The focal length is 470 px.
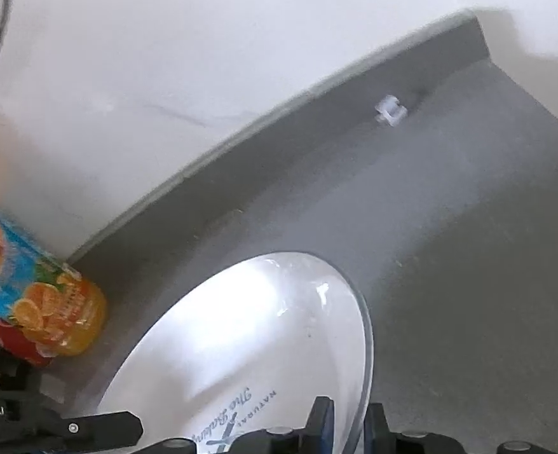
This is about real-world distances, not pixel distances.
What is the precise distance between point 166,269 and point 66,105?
0.590 feet

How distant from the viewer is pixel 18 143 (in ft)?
1.281

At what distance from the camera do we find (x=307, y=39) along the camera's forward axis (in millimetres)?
371

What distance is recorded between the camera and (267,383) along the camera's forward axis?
18.7 cm

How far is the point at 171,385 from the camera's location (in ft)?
0.718

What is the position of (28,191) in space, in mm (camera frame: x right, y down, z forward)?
(-250, -43, 424)

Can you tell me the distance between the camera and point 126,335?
413 mm

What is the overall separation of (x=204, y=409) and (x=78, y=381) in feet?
0.916

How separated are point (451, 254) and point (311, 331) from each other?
0.129 meters

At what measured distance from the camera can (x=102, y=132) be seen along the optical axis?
0.400 meters

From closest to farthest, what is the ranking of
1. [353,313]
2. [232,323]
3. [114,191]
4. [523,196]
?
1. [353,313]
2. [232,323]
3. [523,196]
4. [114,191]

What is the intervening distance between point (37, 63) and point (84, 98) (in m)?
0.055

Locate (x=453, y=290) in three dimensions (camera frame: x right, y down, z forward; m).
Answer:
(0.098, 0.035, 0.250)

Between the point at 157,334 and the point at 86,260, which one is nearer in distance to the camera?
the point at 157,334

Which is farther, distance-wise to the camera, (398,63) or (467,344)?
(398,63)

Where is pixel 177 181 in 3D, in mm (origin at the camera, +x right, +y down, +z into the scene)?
(-94, -43, 430)

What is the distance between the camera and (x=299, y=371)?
17.5cm

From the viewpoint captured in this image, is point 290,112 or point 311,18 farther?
point 290,112

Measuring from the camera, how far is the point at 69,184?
0.427 m

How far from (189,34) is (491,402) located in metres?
0.338

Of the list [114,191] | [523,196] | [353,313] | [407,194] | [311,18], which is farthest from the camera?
[114,191]

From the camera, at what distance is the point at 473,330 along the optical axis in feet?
0.744

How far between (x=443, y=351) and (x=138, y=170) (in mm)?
319
